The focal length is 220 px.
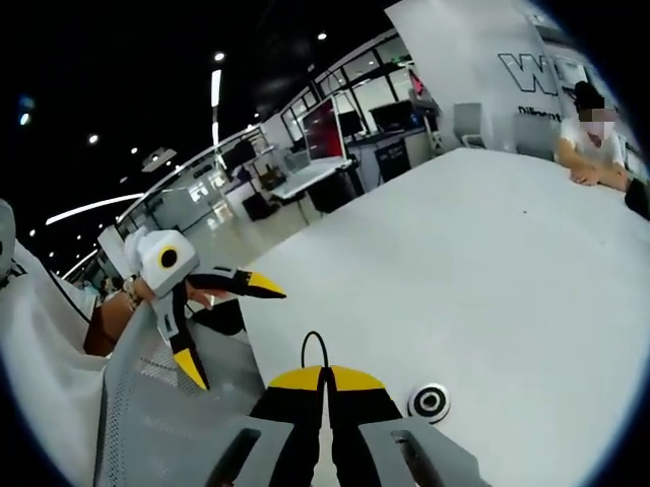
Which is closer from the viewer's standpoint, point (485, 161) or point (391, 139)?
point (485, 161)

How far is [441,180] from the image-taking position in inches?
22.65

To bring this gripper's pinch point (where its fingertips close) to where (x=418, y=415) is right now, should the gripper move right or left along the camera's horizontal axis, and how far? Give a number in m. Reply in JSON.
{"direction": "right", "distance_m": 0.080}

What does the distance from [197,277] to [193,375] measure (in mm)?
124

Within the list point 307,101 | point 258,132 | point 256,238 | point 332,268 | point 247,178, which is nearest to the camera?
point 332,268

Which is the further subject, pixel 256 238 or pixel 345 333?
pixel 256 238

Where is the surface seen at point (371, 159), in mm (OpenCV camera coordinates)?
(440, -997, 1940)

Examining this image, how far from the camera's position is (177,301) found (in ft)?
0.693

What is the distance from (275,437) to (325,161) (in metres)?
0.839

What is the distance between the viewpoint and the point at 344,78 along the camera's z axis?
3004 mm

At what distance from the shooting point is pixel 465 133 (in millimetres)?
1531

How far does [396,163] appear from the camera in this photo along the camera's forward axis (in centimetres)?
202.3

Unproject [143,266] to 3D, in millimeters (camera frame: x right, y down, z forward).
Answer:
(-196, 7, 167)

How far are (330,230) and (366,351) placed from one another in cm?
36.0

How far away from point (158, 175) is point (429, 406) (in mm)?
6116

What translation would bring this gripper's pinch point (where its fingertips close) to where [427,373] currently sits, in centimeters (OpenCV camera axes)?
(10.4, 6.2, 6.5)

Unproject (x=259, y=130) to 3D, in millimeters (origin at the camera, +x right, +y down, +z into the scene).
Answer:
(-1781, -3422, 4720)

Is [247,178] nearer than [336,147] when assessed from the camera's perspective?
No

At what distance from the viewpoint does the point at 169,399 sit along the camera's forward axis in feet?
0.491

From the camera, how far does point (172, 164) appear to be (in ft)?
13.116

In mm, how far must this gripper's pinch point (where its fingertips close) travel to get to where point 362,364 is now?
130

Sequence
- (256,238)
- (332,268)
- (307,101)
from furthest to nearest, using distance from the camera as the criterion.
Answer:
(307,101), (256,238), (332,268)

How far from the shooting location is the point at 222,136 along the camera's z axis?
4.433m

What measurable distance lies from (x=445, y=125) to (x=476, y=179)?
6.339 ft

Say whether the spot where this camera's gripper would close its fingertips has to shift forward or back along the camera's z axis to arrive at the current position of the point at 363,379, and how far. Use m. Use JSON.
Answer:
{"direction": "back", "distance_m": 0.043}

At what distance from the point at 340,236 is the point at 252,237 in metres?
2.779

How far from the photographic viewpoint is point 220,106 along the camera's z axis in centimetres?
305.1
